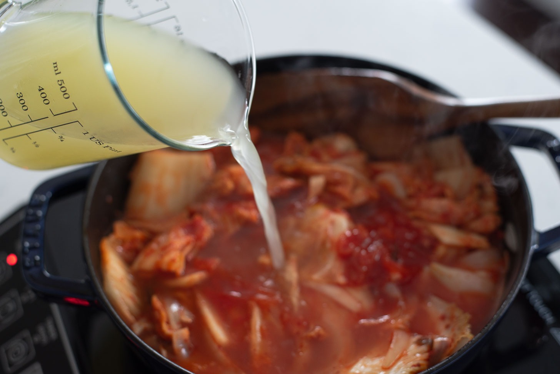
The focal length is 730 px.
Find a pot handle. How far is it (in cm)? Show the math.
Position in the image: (38, 243)
Edges: (50, 179), (52, 300)
Size in pixels = √((52 - 50)² + (300 - 179)²) = 121 px
Actual size ≈ 7.0 cm
Distance = focal length × actual size / size in pixels = 730 × 7.0 / 121 = 42.2 cm
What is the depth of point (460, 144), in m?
0.521
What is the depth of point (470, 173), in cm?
51.6
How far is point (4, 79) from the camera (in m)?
0.361
